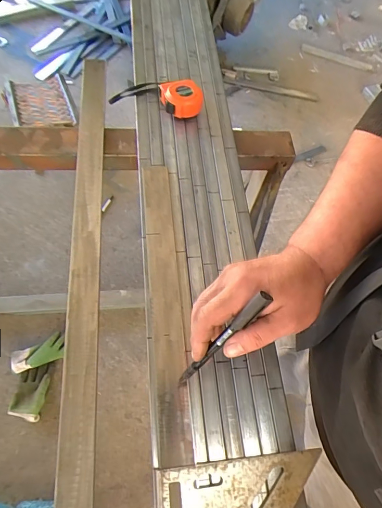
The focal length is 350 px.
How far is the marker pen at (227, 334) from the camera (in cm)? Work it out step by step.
Edges: (268, 294), (178, 384)
Physical span parallel to the image plane ≈ 12.3 cm
Apparent span = √((268 − 178)² + (384 − 294)²) = 127 px
Depth = focal length × physical span / apparent span = 350 × 12.3 / 127 = 33.9 cm
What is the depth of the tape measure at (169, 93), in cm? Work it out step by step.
Edges: (109, 99), (203, 99)
Physical span parallel to the image plane ≈ 16.0 cm
Apparent span = 203 − 109 = 94 px
Depth = focal length × physical span / apparent span = 350 × 16.0 / 94 = 59.6 cm
